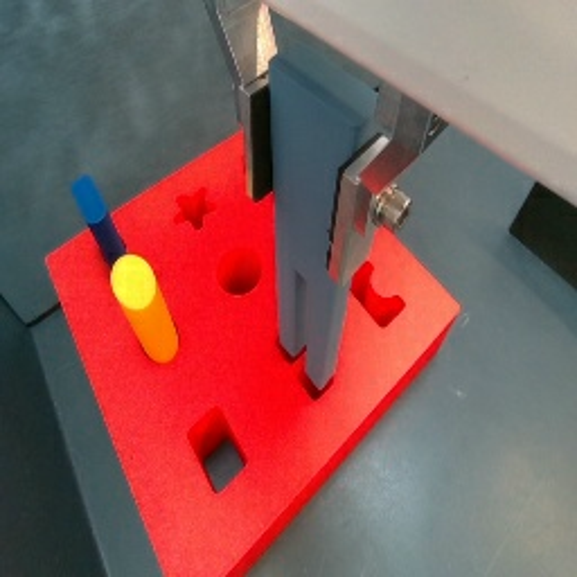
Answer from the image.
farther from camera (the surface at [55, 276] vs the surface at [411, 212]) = surface at [411, 212]
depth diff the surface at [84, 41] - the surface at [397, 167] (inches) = 8.1
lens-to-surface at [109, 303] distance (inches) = 10.3
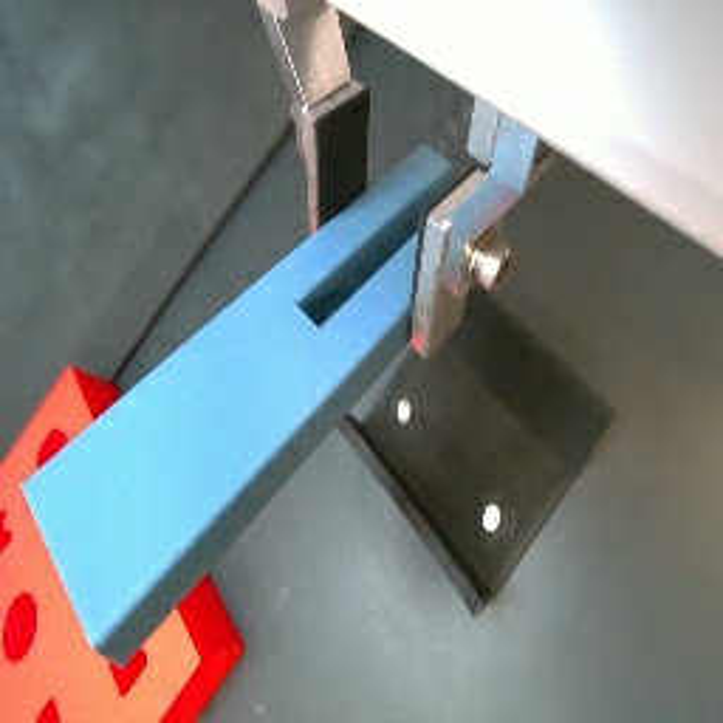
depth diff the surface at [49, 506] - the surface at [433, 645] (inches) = -6.6
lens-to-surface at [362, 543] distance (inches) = 11.9
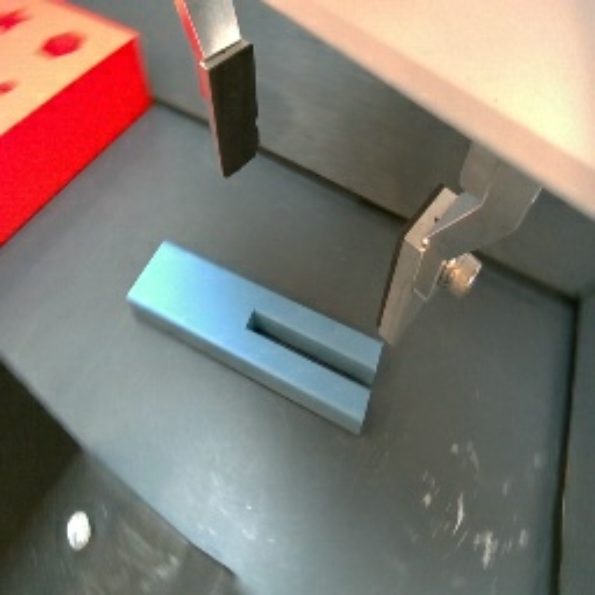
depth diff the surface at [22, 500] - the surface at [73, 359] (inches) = -2.3
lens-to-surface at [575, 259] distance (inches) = 8.9
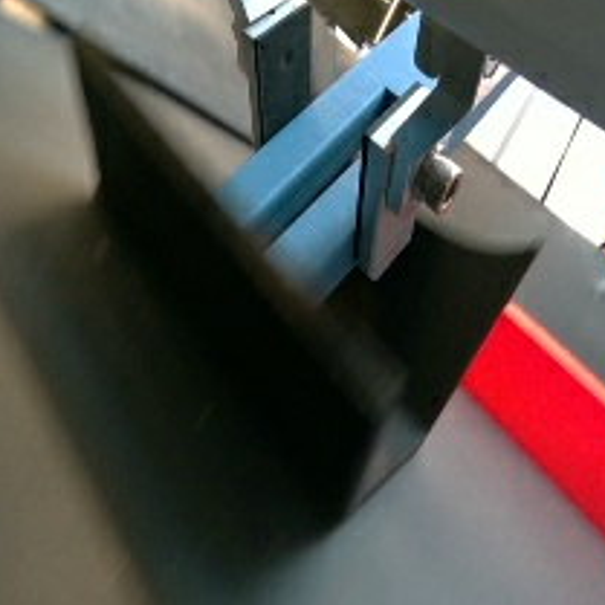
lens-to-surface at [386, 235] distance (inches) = 4.8
